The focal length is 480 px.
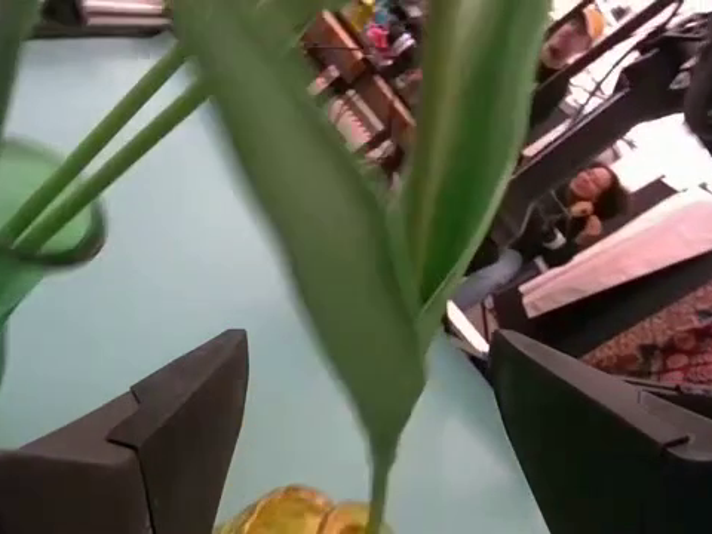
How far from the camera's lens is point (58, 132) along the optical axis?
0.293 meters

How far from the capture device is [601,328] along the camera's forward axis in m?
2.963

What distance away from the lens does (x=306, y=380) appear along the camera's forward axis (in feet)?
1.165

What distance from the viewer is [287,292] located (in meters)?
0.397

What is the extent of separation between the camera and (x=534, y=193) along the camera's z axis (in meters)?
0.510

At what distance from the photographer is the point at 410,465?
40.1 cm

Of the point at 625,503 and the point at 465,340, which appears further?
the point at 465,340

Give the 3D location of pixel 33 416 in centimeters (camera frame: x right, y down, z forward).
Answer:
(-13.8, 6.4, 19.6)

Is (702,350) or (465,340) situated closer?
(465,340)

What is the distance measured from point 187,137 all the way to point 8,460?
0.411m

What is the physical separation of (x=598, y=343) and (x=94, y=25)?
3.060 meters

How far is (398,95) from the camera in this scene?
1.507m

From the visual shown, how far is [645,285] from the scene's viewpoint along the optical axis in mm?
3025

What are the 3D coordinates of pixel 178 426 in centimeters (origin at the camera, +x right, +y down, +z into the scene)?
(-2.5, 2.2, 6.5)

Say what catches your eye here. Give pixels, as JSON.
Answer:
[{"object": "broad leaf", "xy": [344, 254]}]

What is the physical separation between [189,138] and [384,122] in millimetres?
1175

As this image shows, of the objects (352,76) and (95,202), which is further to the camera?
(352,76)

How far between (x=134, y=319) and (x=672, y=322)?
3.033 meters
